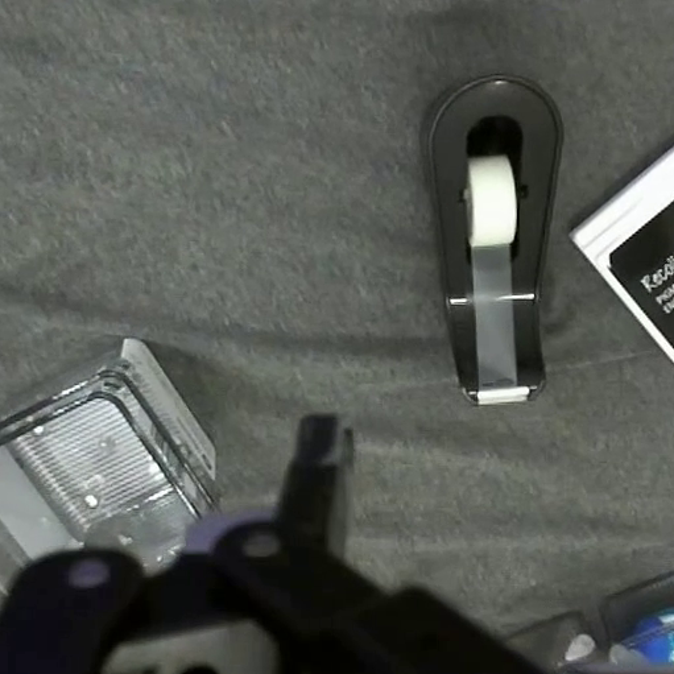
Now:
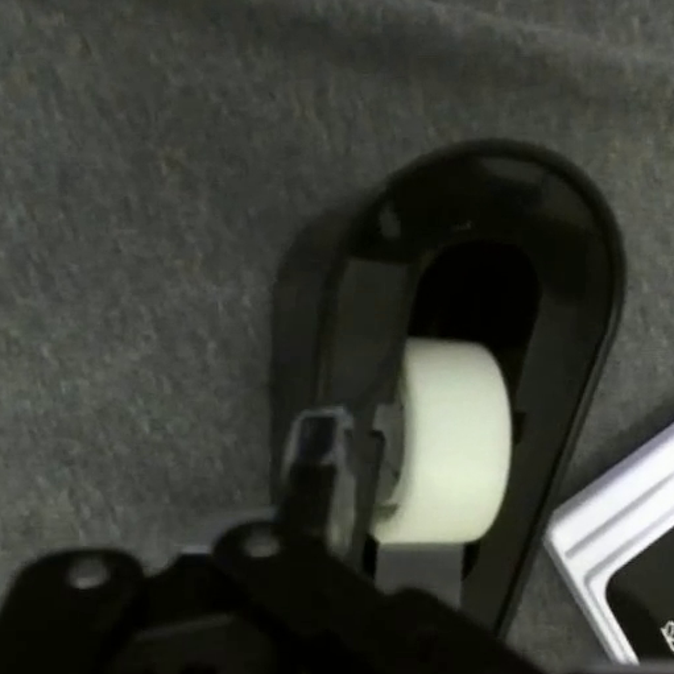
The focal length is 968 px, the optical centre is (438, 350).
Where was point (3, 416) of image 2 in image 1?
[314, 208]
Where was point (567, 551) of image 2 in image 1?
[584, 245]
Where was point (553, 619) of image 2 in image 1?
[590, 280]
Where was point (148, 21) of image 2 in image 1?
[344, 24]
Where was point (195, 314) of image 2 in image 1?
[387, 152]
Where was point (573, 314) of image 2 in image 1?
[537, 140]
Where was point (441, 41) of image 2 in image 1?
out of view
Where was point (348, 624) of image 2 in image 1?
on the gripper
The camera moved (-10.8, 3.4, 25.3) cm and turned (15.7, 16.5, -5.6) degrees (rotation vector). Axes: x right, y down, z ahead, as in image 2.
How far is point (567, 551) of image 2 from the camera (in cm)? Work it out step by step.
In image 1: (584, 245)
Lens distortion: small
With the camera's turn undone = (584, 245) rotated by (-15.7, -16.5, 5.6) degrees = (298, 515)
Disparity in x = 298 - 567 = -269 px
Pixels from centre = 298 - 438 = -140 px
Depth = (focal length × move right - pixels from centre × move ahead) / disparity = (968 × (-10.8) - (-140) × 25.3) / (-269) = (-10454.4 - (-3542)) / (-269) = -6912.4 / (-269) = 25.7 cm
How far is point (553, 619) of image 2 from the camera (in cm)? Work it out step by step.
In image 1: (590, 280)
Lens distortion: small
With the camera's turn undone = (590, 280) rotated by (-15.7, -16.5, 5.6) degrees = (301, 551)
Disparity in x = 301 - 553 = -252 px
Pixels from centre = 301 - 438 = -137 px
Depth = (focal length × move right - pixels from centre × move ahead) / disparity = (968 × (-10.8) - (-137) × 25.3) / (-252) = (-10454.4 - (-3466.1)) / (-252) = -6988.3 / (-252) = 27.7 cm
